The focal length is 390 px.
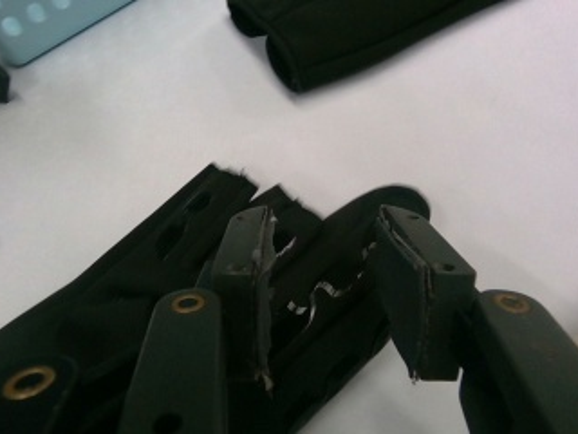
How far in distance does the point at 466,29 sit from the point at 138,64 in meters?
0.18

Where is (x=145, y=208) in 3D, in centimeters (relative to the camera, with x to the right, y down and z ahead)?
(-6.4, -0.4, 17.4)

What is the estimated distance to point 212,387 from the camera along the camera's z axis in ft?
0.17

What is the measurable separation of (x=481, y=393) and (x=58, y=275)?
0.16m

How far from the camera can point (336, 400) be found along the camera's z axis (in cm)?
12.8

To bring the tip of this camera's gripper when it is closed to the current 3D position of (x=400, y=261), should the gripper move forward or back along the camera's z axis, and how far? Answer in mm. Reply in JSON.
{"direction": "back", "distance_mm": 28}

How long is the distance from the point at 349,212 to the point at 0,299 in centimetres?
14.8

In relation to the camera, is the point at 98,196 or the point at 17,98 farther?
the point at 17,98

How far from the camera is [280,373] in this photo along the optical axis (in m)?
0.12

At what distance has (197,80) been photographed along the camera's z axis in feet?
0.68

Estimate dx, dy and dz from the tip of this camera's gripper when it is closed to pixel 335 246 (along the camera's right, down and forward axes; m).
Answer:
(0.007, 0.004, 0.024)

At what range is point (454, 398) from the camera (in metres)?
0.12

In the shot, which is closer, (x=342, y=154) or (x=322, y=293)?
(x=322, y=293)

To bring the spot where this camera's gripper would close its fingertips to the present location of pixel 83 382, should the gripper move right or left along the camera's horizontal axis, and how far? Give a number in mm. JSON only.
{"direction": "left", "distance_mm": 40}

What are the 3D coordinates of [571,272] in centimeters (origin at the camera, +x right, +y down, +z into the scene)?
(9.9, 1.9, 13.6)

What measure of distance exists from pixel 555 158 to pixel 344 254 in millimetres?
99

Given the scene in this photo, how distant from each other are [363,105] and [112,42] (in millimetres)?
156

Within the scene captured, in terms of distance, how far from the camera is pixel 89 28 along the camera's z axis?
241 mm

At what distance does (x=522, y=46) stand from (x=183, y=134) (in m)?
0.17

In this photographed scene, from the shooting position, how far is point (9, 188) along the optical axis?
189 mm

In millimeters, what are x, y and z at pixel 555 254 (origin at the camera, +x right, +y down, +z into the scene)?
(96, 13, 140)

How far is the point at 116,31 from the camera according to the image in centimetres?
23.6

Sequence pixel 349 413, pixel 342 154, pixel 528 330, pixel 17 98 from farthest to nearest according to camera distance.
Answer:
pixel 17 98, pixel 342 154, pixel 349 413, pixel 528 330

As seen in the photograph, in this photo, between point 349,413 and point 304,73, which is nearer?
point 349,413

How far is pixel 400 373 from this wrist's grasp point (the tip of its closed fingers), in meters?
0.06

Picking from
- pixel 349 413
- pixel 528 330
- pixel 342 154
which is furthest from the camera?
pixel 342 154

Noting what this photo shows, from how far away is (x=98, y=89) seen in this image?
21.4 centimetres
